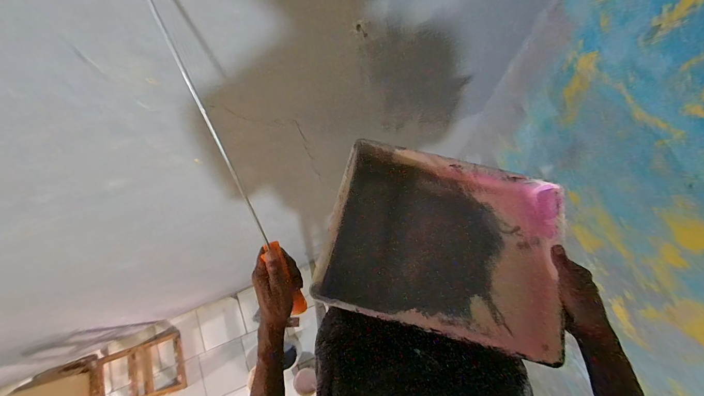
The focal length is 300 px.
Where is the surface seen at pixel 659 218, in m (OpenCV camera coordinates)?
(0.652, 0.044, 0.639)

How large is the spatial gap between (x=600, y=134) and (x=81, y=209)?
240.9 centimetres

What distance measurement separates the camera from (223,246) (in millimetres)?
2280

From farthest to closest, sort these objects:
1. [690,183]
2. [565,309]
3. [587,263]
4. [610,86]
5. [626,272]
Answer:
[587,263]
[626,272]
[610,86]
[690,183]
[565,309]

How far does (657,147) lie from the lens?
59.0 centimetres

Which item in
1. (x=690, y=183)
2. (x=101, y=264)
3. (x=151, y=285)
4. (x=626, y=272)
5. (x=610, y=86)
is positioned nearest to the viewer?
(x=690, y=183)

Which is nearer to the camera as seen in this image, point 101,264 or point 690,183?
point 690,183

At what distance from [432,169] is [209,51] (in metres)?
0.410

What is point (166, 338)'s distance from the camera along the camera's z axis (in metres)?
2.232

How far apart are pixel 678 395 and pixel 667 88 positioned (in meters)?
0.705

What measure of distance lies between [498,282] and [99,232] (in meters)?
2.259

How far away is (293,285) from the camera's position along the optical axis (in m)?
0.474

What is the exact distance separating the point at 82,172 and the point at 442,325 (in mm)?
2085

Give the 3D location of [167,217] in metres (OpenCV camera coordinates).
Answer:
(-1.272, 0.137, 2.079)

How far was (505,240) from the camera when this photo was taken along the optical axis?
49.9 centimetres

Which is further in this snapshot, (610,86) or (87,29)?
(610,86)

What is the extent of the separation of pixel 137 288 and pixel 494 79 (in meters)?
2.423

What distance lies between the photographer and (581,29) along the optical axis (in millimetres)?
658

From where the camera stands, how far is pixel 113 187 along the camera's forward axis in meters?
1.824

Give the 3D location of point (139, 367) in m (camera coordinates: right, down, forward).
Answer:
(-1.569, 1.255, 2.227)

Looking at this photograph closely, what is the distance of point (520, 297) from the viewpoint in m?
0.459

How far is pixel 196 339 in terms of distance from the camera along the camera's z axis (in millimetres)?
2282

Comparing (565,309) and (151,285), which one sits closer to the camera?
(565,309)
